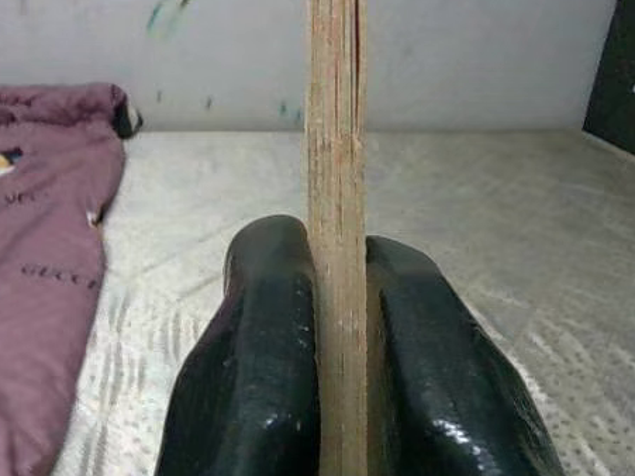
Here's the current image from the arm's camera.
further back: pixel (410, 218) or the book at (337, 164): Pixel (410, 218)
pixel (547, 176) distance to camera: 129.1cm
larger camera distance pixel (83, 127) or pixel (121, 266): Pixel (83, 127)
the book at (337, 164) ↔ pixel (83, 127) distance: 125.2cm
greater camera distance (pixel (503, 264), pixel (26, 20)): Pixel (26, 20)
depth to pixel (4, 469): 46.0cm
